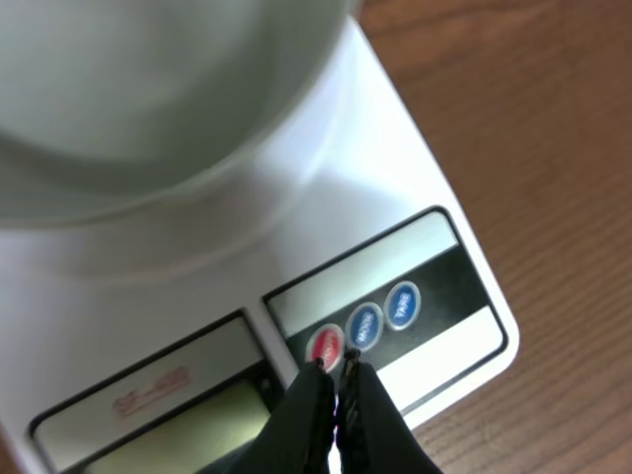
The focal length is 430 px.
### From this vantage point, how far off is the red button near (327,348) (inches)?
The red button near (327,348) sits about 5.3 in away.

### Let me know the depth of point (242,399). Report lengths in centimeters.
Looks like 13.0 cm.

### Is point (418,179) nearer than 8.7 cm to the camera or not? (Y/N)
N

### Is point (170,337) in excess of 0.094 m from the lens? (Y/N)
Y

